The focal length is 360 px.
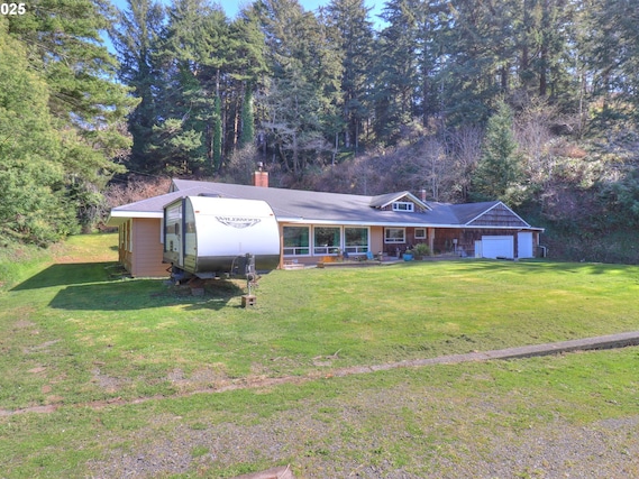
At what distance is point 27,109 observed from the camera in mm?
13539

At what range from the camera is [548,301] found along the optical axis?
9.37 m

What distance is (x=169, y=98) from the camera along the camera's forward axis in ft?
125

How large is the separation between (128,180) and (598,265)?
123ft

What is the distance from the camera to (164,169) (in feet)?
122

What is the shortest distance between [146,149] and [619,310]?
38.0 metres

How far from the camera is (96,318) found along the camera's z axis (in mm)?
7921

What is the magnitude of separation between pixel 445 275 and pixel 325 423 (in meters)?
11.3

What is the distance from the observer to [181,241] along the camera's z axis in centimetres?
1016

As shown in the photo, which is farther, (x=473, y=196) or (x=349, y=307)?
(x=473, y=196)

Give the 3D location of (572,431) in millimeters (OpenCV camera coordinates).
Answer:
(2516, 1910, 3452)

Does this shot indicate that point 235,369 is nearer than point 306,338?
Yes

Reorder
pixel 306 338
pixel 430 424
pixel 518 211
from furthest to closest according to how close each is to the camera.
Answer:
pixel 518 211, pixel 306 338, pixel 430 424

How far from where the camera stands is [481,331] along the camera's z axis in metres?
6.86

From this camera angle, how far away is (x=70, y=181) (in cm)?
2552

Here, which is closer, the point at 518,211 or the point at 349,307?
the point at 349,307

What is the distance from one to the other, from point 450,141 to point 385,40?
1680cm

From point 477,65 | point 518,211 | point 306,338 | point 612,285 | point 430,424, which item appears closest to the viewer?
point 430,424

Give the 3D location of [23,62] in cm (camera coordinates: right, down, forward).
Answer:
(-1223, -734, 1527)

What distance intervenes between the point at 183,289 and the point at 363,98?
1499 inches

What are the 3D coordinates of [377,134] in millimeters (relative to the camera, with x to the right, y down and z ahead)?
(7137, -12811, 43057)

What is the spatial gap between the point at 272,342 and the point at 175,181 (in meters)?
15.7

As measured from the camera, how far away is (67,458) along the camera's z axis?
301cm
